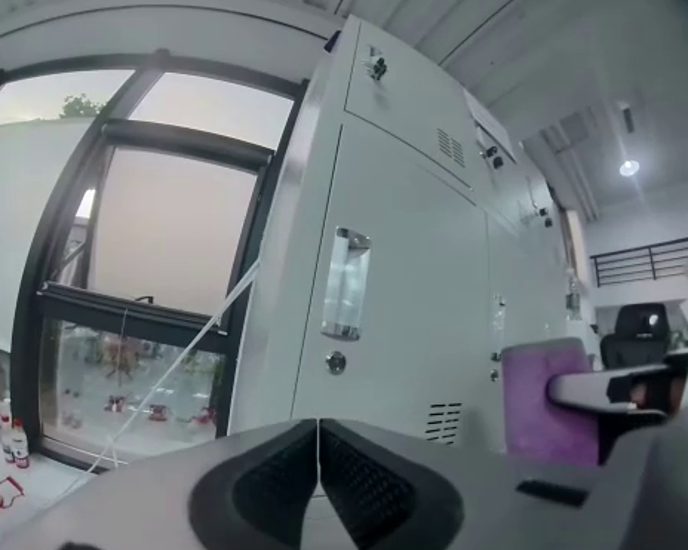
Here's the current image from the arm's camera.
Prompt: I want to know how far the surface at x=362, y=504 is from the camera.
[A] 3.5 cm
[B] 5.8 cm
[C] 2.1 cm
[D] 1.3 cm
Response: B

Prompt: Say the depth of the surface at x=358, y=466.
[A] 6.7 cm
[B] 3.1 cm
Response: A

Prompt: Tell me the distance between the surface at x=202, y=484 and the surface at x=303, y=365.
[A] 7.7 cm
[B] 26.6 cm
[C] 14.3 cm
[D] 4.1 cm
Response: C

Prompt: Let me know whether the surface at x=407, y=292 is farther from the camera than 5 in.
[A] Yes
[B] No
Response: A

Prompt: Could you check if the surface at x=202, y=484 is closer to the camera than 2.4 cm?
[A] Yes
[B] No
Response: B

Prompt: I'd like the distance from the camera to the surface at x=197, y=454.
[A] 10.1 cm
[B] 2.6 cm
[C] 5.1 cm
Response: C

